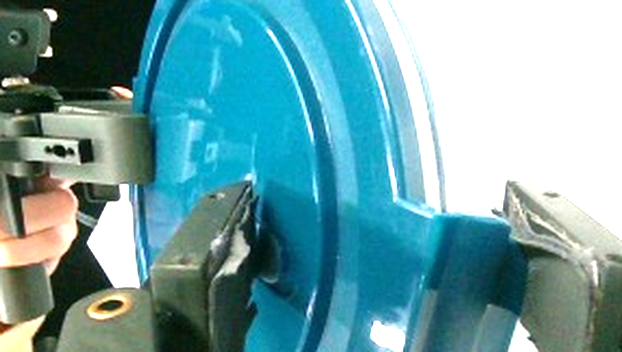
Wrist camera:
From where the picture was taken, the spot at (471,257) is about 7 centimeters away.
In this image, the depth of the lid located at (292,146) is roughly 9 centimeters.
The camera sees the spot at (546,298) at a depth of 7 centimeters.
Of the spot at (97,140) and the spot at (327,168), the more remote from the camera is the spot at (97,140).
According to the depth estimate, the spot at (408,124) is 7 centimeters from the camera.
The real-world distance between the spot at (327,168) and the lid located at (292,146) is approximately 1 centimeter.
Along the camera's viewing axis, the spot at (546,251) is 7 centimeters out.
